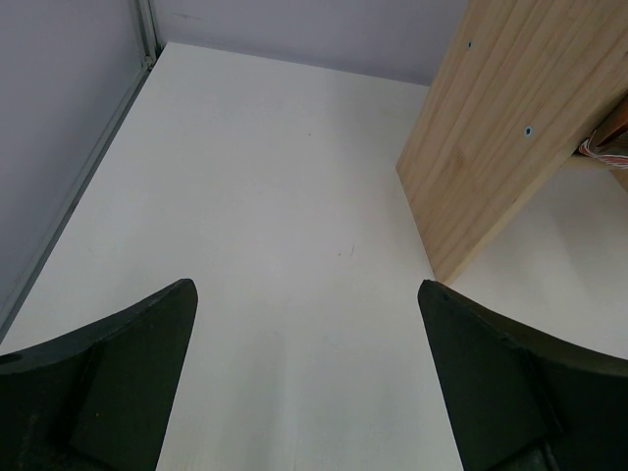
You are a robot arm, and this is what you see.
Query: Can you measure the point at (78, 79) to the point at (37, 300)?
A: 16.0 centimetres B: 29.5 centimetres C: 4.7 centimetres D: 8.7 centimetres
Result: B
Query: Checking: how far is the point at (226, 281) from the point at (44, 395)?
A: 36.3 centimetres B: 73.9 centimetres
Result: A
Query: What's the depth to the point at (44, 395)?
A: 4.0 centimetres B: 6.4 centimetres C: 2.5 centimetres
Result: B
